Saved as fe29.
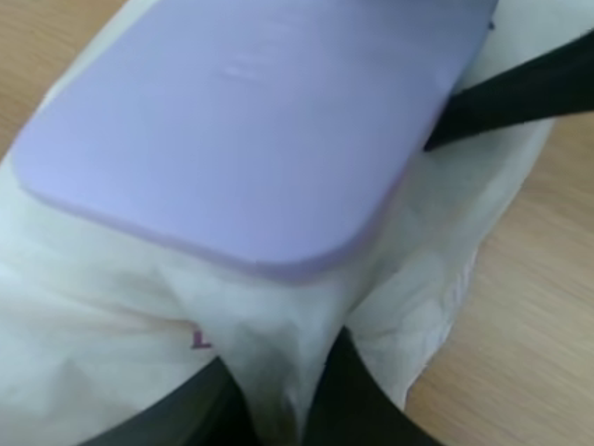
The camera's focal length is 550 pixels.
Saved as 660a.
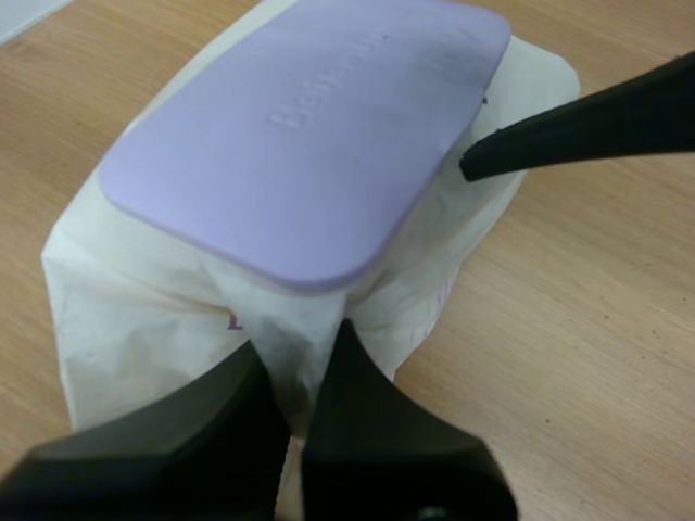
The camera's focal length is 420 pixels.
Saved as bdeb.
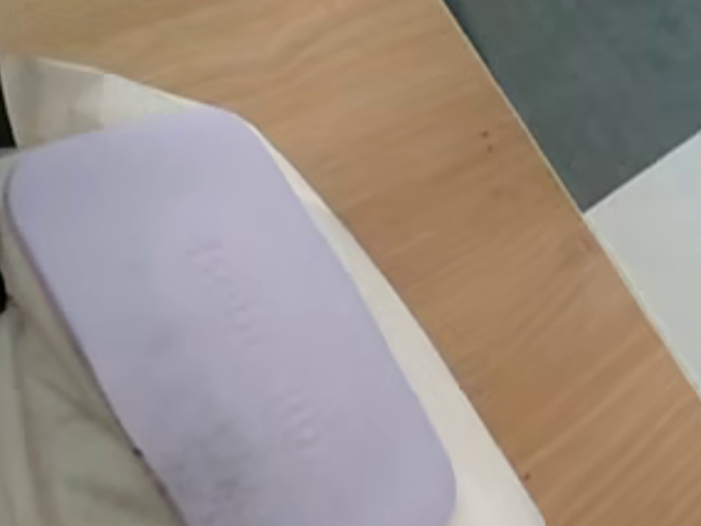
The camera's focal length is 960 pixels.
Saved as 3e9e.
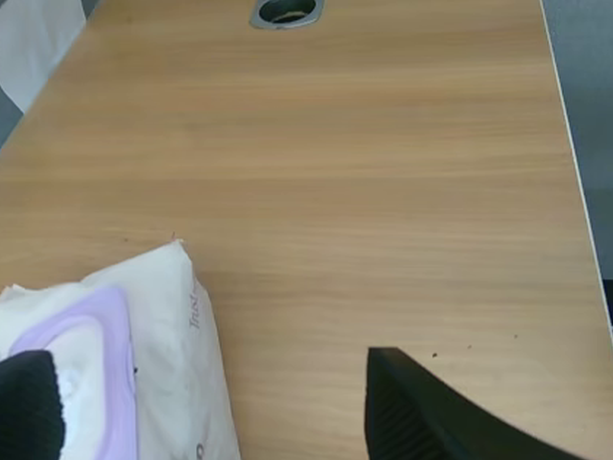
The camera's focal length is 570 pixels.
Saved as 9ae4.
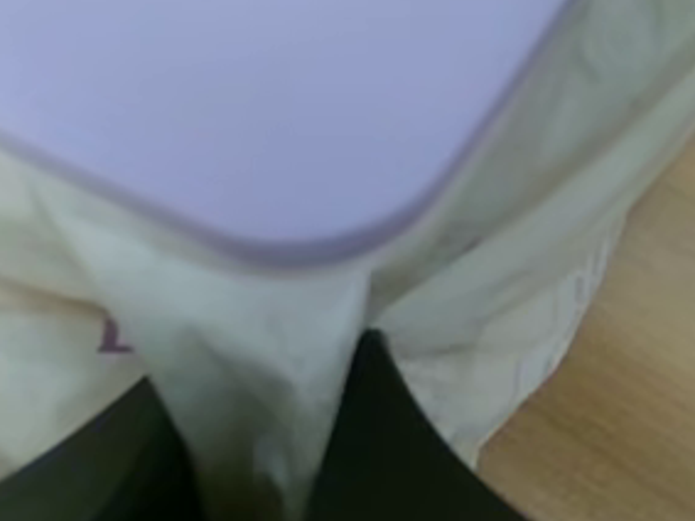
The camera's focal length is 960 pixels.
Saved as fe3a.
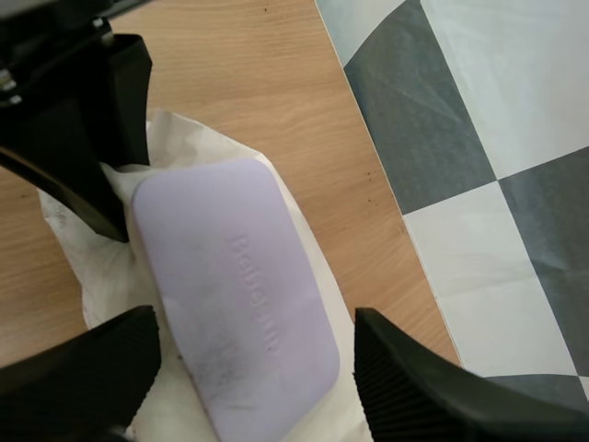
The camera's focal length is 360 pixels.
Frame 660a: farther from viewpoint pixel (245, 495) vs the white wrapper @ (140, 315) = the white wrapper @ (140, 315)
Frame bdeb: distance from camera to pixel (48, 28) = 31.3 cm
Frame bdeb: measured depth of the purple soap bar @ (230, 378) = 20.1 cm
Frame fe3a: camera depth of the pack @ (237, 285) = 14.3 cm
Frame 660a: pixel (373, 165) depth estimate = 10.2 cm
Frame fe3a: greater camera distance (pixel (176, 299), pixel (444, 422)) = pixel (176, 299)
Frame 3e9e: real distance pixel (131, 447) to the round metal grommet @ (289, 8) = 47.7 cm
